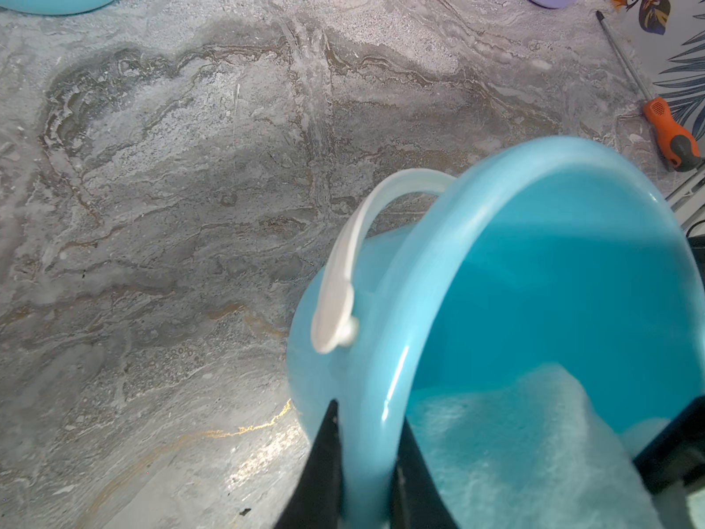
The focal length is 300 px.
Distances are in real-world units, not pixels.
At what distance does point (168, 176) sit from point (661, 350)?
33.1 centimetres

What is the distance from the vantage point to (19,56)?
0.210 m

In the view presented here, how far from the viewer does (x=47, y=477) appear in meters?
0.216

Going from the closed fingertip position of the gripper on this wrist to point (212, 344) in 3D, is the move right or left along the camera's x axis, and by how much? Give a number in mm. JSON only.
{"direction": "left", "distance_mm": 112}

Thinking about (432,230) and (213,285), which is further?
(213,285)

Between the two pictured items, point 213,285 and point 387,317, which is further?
point 213,285

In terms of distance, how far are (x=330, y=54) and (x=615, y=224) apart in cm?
26.4

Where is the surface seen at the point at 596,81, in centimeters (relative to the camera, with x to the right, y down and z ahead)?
(33.2, -23.2, 37.4)

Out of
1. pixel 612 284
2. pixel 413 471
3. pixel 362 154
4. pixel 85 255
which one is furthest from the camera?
pixel 362 154

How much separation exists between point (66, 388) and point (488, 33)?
49.8 centimetres

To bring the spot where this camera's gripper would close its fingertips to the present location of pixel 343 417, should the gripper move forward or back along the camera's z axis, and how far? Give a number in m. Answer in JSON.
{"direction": "back", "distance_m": 0.022}

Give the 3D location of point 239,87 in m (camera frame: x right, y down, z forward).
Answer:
(-0.095, -0.141, 0.252)

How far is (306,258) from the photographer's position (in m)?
0.256

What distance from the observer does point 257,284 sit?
0.807 ft

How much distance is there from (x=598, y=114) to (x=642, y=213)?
36.2cm

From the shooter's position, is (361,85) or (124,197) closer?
(124,197)

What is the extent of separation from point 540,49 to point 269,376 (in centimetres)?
46.6

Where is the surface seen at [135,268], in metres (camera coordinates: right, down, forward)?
(-0.159, 0.002, 0.228)

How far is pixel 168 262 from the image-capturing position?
0.232m

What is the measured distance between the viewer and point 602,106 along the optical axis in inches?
14.71

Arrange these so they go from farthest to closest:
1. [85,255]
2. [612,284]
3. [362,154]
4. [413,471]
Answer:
1. [362,154]
2. [85,255]
3. [612,284]
4. [413,471]

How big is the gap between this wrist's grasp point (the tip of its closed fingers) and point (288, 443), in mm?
180

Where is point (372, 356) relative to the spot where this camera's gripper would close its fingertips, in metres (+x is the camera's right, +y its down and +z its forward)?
(-0.001, -0.026, -0.026)

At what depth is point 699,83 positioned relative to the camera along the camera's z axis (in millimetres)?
372

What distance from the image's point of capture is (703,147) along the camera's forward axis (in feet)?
1.278

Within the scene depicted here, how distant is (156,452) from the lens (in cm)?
22.7

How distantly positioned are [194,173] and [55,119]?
0.302 feet
